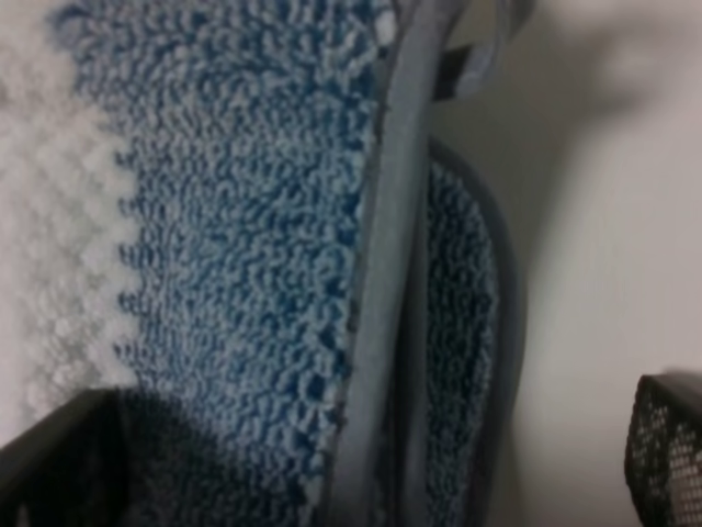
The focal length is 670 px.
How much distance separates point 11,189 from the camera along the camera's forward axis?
120 millimetres

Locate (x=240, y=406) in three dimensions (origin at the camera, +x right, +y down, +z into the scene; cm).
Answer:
(-1.8, 2.3, 10.7)

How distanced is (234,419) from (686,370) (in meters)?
0.081

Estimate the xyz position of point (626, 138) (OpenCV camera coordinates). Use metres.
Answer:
(0.051, -0.023, 0.126)

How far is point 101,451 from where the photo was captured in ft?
0.364

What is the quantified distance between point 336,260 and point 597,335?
0.056 meters

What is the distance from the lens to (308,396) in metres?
0.104

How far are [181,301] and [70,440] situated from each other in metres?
0.027

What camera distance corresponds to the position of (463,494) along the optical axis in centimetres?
13.0

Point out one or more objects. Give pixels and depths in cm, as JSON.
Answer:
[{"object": "towel", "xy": [253, 253], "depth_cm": 10.7}]

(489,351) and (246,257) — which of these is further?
(489,351)

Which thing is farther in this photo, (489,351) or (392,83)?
(489,351)

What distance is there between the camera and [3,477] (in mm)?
88

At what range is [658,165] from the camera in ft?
0.409

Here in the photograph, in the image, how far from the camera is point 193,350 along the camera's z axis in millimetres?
113

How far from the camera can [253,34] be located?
0.100m

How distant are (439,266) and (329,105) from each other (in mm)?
39
